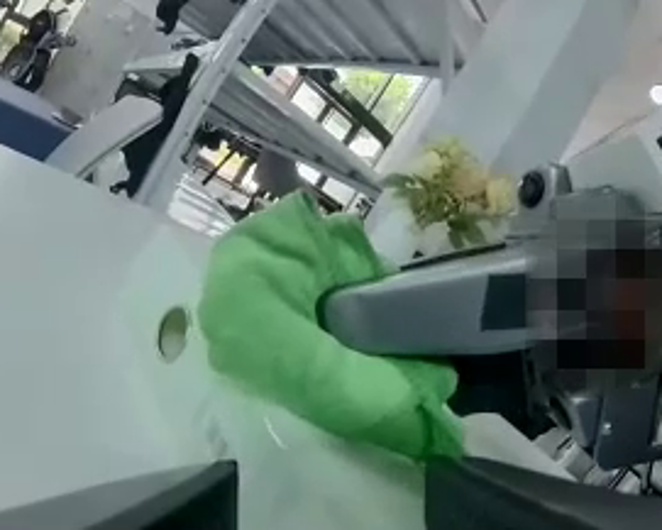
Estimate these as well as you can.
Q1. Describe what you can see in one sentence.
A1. A grey robotic gripper is pressing into a green cloth on a white table with a round hole in it, with flowers, metal framework and windows in the background.

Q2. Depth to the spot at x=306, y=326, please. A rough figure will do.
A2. 13 cm

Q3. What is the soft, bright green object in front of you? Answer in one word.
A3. Cloth

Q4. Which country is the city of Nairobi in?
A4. Kenya

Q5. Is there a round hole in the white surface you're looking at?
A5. Yes, there is one.

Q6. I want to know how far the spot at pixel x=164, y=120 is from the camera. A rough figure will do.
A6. 55 cm

